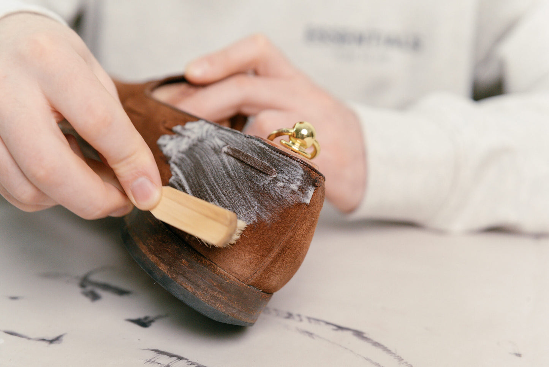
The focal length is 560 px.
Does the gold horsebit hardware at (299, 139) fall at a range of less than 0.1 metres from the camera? no
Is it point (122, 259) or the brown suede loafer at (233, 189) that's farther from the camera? Point (122, 259) is deeper.
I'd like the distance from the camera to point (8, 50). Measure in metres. 0.279 metres, roughly.
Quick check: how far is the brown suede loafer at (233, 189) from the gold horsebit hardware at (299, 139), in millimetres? Close to 48 millimetres.
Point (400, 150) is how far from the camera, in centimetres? The camera is 44.7 centimetres from point (400, 150).
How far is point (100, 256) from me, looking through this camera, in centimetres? 36.2 centimetres from the camera.
